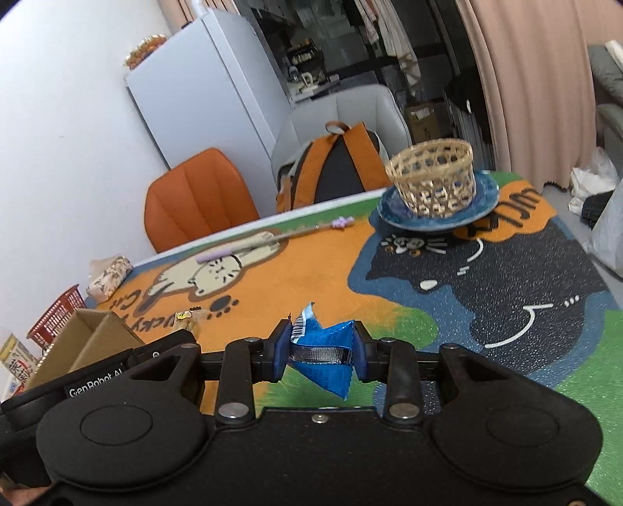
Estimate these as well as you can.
- Of the wicker basket near x=434, y=179 and the crumpled blue snack wrapper near x=325, y=350, which has the smaller depth?
- the crumpled blue snack wrapper
- From where the camera stands, is the blue plate near x=389, y=210 or the point at x=455, y=193 closer?
- the point at x=455, y=193
- How far is the crumpled blue snack wrapper near x=325, y=350 away from the wicker basket near x=434, y=179? (Unit: mm) Roughly is fine.
- 239 millimetres
- Camera-wise, the point at x=397, y=494 or the point at x=365, y=366, which is closer?
- the point at x=397, y=494
- Where along the depth axis is the point at x=538, y=331, counting from the camera? (Unit: mm) Roughly is fine.
- 183 millimetres
- what is distance of the point at x=212, y=320 to the camera
(Unit: mm) Roughly is fine.
- 369 millimetres
- How far is the point at x=280, y=390 from where the picture was taken? (Unit: mm) Roughly is fine.
- 242 millimetres
